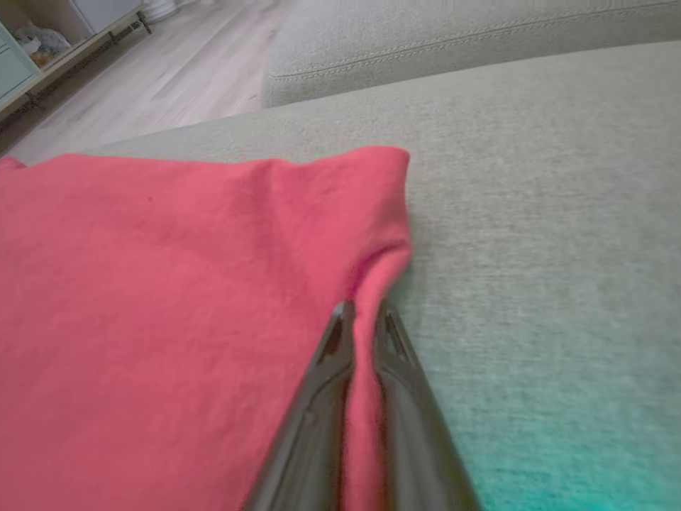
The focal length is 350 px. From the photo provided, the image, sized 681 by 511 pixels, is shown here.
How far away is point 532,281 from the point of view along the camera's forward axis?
3.93 inches

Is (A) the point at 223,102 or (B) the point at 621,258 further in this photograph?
(A) the point at 223,102

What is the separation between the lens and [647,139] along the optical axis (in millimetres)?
129

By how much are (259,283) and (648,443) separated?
10.3 cm

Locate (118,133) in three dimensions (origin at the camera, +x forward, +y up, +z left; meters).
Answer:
(1.423, 0.470, 0.862)

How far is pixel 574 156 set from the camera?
13.2 centimetres

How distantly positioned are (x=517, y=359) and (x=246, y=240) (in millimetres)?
85

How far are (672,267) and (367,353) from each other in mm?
90

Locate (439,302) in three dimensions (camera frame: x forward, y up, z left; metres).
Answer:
(0.104, -0.014, -0.030)

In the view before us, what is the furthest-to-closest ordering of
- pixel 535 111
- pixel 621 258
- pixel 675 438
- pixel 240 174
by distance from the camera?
1. pixel 535 111
2. pixel 240 174
3. pixel 621 258
4. pixel 675 438

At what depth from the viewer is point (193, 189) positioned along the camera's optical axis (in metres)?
0.12

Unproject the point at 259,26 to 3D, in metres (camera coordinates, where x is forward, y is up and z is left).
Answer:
(1.883, 1.168, 0.413)

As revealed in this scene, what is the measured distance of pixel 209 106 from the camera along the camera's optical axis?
134.1cm

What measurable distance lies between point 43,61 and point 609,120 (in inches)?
106.24

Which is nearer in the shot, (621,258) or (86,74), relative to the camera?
(621,258)

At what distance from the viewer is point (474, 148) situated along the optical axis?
0.15 m

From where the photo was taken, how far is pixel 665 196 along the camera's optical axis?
10.8cm

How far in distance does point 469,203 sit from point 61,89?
2838 millimetres

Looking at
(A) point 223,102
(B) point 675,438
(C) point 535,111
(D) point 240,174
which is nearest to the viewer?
(B) point 675,438

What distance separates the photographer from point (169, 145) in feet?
0.85

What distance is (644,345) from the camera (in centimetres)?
8.0

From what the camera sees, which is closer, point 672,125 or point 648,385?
point 648,385

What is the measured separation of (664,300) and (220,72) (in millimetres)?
1774
